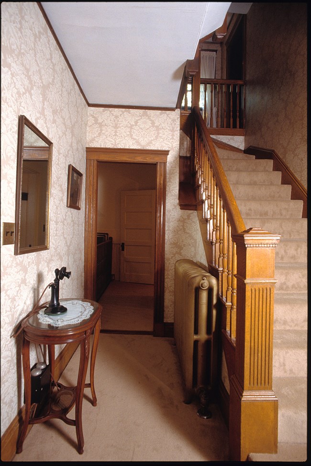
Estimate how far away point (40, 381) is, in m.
1.550
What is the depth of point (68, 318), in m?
1.614
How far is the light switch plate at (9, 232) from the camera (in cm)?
133.5
